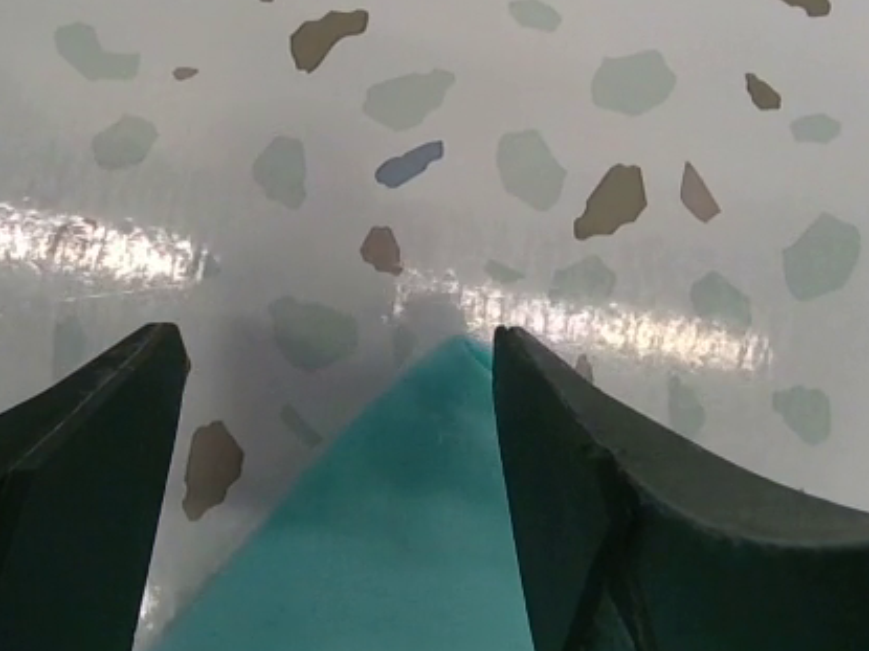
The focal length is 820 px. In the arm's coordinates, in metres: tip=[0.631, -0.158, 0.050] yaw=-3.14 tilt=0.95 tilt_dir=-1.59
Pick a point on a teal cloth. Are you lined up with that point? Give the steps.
Teal cloth: at (373, 593)
Going straight down, the gripper lands at: (335, 335)
Gap right in the picture ≈ 0.009 m
Gap up in the picture ≈ -0.055 m
Picture right, in the arm's axes = (cos(yaw), sin(yaw)) = (cos(-3.14), sin(-3.14)) = (-1.000, -0.002)
Picture up, in the arm's axes = (-sin(yaw), cos(yaw)) = (0.002, -1.000)
Move = gap right × picture right + gap up × picture up = 0.009 × (-1.000, -0.002) + (-0.055) × (0.002, -1.000) = (-0.009, 0.055) m
Target = tip + move = (0.631, -0.158) + (-0.009, 0.055) = (0.622, -0.103) m
Distance to move = √((-0.009)² + 0.055²) = 0.056 m
Lined up (within 0.02 m)? 0.056 ≥ 0.02, so no
